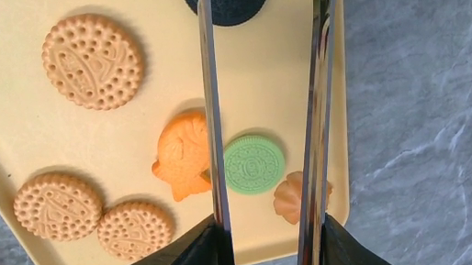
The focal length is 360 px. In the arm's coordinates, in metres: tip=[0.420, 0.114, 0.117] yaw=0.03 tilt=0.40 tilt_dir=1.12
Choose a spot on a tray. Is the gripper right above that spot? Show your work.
Tray: pixel (36, 133)
Where the gripper would land: (247, 134)
Offset right in the image ≈ -0.123 m
Offset up in the image ≈ 0.010 m
Image right, in the arm's axes = (cos(yaw), sin(yaw)) = (cos(0.03), sin(0.03)) = (1.000, 0.030)
Image up, in the arm's axes = (-sin(yaw), cos(yaw)) = (-0.030, 1.000)
Move = offset right × image right + offset up × image up = -0.123 × (1.000, 0.030) + 0.010 × (-0.030, 1.000) = (-0.123, 0.006) m
New position = tip + move = (0.420, 0.114) + (-0.123, 0.006) = (0.297, 0.120) m
Length of the move = √((-0.123)² + 0.006²) = 0.123 m
Lined up (within 0.02 m)? 0.123 ≥ 0.02, so no
